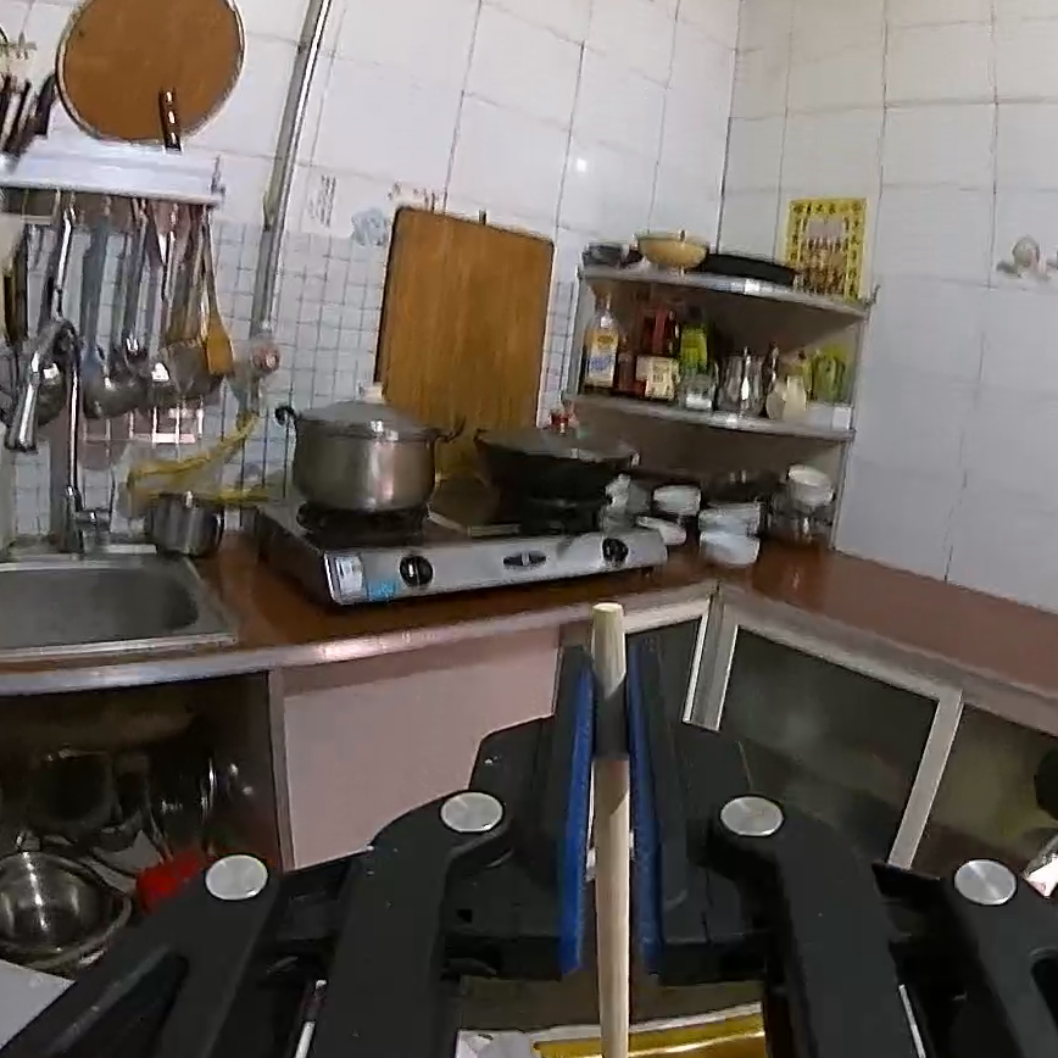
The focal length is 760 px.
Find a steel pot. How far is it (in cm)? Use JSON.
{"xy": [361, 458], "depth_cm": 113.2}
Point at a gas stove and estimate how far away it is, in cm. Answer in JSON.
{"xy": [469, 540], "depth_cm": 120.8}
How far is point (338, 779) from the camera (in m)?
1.022
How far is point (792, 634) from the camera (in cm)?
137.5
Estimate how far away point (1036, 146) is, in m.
1.488
